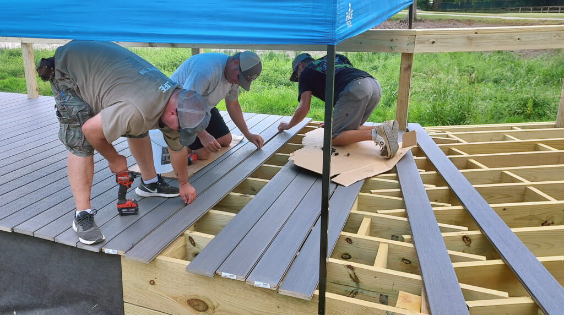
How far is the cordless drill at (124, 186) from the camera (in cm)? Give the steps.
Endpoints: (128, 171), (128, 215)
Real span ≈ 26.4 cm
Span in pixels = 215 - 171 = 44 px
Focal length ≈ 420 px
Depth = focal length × real span / span in pixels = 420 × 26.4 / 44 = 252.0 cm
